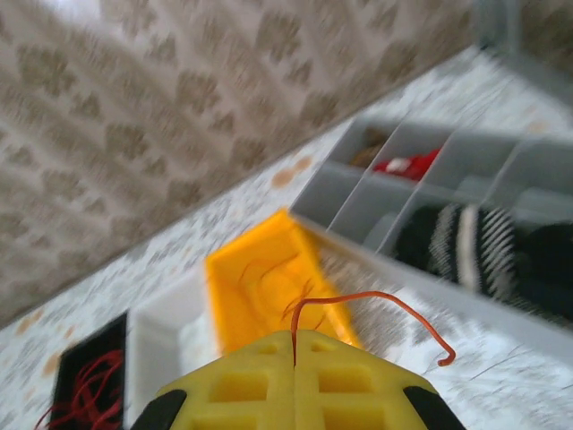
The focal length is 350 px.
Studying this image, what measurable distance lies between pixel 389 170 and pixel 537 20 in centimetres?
31.8

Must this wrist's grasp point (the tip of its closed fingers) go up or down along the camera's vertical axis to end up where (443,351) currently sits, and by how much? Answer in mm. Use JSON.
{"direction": "down", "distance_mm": 88}

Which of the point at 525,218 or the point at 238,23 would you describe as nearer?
the point at 525,218

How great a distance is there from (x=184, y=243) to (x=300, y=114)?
11.42 inches

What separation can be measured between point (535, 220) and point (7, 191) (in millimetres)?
716

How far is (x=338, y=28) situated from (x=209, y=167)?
0.302m

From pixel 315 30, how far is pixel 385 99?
0.492 ft

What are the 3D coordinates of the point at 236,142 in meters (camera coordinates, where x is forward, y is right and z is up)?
(0.591, -0.088, 0.121)

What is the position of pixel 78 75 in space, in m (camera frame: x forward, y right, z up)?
(0.467, -0.285, 0.188)

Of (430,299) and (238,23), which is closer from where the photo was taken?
(430,299)

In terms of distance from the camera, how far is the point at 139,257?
636 millimetres

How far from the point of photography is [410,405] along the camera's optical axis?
0.188 feet

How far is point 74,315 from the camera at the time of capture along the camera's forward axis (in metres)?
0.634

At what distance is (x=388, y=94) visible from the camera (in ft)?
1.847

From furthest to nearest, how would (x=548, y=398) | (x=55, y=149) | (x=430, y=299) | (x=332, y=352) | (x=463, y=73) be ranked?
(x=55, y=149)
(x=463, y=73)
(x=430, y=299)
(x=548, y=398)
(x=332, y=352)

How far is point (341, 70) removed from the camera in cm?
54.0

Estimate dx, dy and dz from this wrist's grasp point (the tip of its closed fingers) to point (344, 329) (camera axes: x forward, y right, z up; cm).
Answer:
(21.7, 4.8, -6.6)

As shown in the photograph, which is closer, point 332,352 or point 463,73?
point 332,352

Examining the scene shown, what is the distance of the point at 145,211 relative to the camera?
0.653 m

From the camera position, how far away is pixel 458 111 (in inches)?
18.14

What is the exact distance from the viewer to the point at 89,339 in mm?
449

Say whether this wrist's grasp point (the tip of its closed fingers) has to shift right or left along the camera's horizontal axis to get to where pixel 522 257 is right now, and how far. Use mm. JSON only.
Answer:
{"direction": "right", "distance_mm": 172}

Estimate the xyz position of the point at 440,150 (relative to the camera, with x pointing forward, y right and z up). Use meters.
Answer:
(0.342, 0.149, 0.063)

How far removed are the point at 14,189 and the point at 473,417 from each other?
2.274 feet

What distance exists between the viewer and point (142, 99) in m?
0.508

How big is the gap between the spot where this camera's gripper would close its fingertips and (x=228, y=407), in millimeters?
37

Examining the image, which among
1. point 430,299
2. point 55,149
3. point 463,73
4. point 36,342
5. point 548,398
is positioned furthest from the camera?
point 36,342
